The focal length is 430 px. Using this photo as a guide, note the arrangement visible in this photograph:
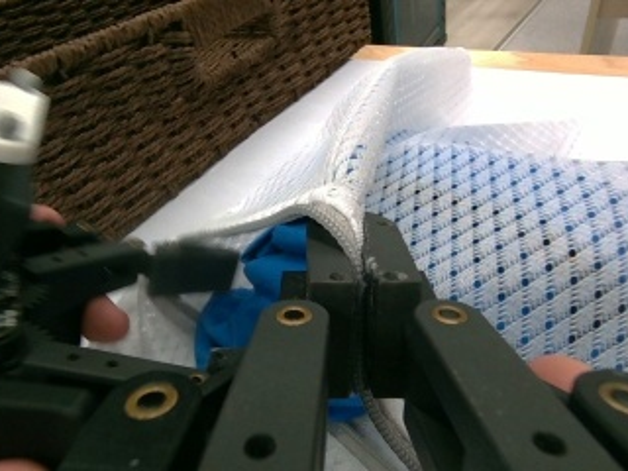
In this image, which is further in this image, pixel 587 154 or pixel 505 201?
pixel 587 154

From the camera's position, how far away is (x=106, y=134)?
26.2cm

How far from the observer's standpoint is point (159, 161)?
296 mm

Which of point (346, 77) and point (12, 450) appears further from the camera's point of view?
point (346, 77)

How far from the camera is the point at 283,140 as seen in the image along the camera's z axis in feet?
1.128

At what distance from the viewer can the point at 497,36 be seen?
2.015 m

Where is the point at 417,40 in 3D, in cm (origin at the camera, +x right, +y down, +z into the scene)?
(42.7, -80.7, 174.6)

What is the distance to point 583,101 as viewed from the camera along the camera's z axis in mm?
296

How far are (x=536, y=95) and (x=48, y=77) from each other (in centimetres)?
32.0

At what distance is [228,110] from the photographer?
333mm

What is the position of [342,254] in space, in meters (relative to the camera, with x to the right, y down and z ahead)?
(0.006, 0.004, 0.093)

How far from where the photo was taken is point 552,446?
0.048 m

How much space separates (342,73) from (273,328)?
0.386 m

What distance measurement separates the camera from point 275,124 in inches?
14.32

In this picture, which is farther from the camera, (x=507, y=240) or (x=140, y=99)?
(x=140, y=99)

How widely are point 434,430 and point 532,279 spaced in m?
0.076

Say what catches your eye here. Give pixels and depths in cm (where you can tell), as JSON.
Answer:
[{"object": "mesh bag", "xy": [574, 226]}, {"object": "blue cloth", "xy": [275, 252], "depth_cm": 16.1}]

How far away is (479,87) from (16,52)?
0.442m
